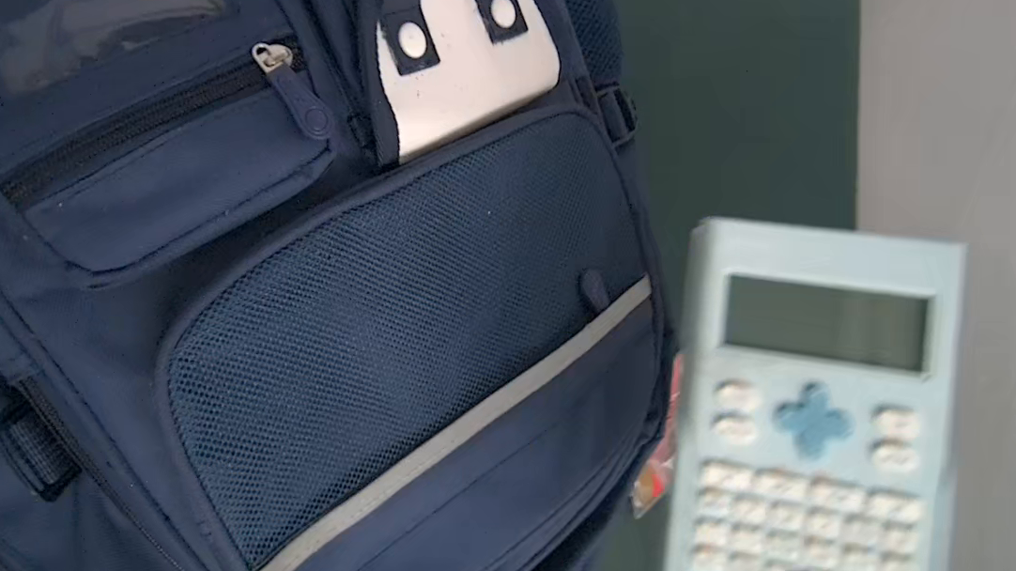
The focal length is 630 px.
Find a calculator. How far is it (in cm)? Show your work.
Pixel: (810, 484)
Edge pixels: (672, 489), (950, 513)
Span in pixels = √((950 − 672)² + (513 − 489)²) = 279 px
Physical span ≈ 8.2 cm
Depth = focal length × physical span / span in pixels = 630 × 8.2 / 279 = 18.5 cm
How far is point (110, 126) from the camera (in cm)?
20.1
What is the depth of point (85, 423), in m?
0.200
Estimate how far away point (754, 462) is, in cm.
20.0
